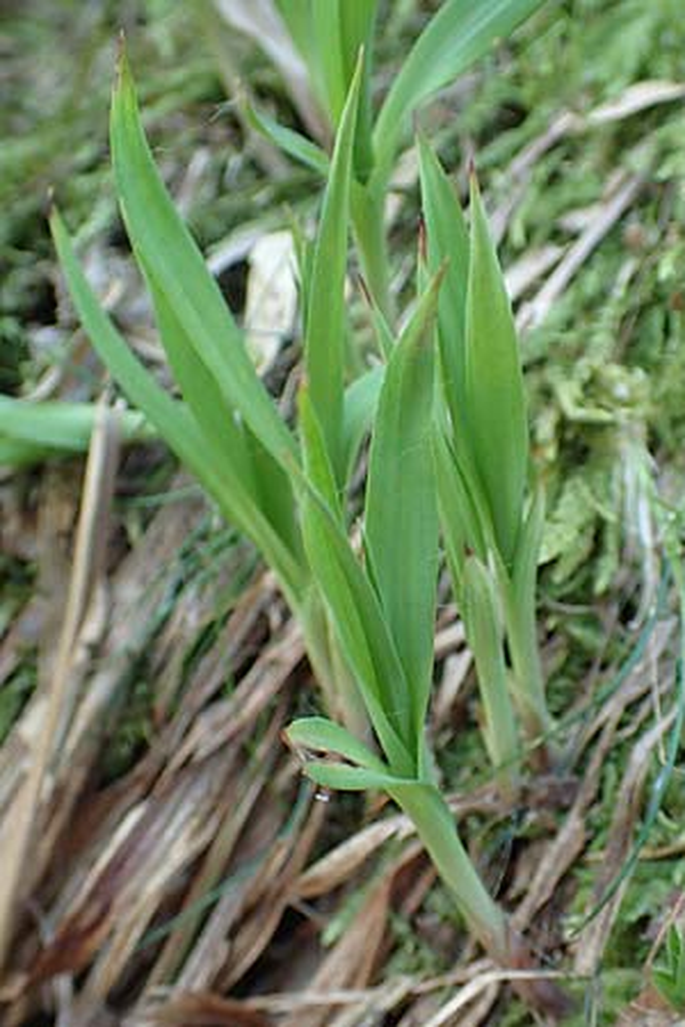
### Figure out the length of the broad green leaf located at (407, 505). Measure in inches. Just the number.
2.4

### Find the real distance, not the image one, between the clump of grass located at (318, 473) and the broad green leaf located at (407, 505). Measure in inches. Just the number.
0.5

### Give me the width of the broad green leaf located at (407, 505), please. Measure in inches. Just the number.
0.4

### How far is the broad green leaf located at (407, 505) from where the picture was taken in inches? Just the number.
12.1

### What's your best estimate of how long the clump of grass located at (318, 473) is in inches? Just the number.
5.6

